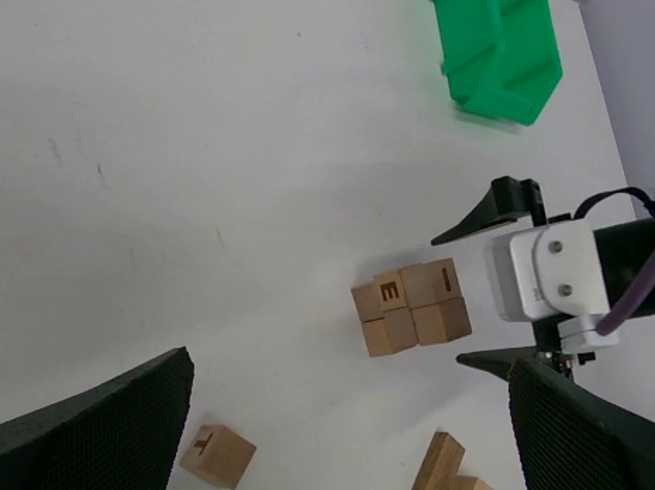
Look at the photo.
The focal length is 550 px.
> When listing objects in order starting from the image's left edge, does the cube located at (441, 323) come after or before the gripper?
After.
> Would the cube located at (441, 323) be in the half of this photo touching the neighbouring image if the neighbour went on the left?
No.
